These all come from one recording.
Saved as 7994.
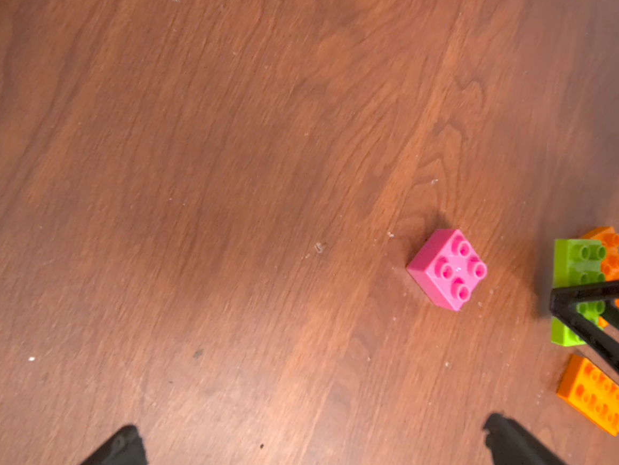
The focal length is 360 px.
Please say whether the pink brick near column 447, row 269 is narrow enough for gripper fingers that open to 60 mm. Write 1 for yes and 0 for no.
1

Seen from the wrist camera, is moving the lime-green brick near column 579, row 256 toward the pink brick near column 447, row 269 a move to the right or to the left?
left

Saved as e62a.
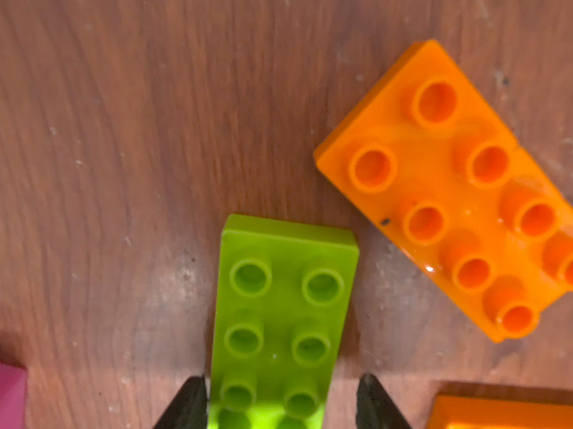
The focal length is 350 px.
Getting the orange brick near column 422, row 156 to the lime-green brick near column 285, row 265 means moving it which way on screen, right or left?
left

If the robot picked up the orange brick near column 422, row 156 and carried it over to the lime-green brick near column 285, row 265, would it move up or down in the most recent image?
down

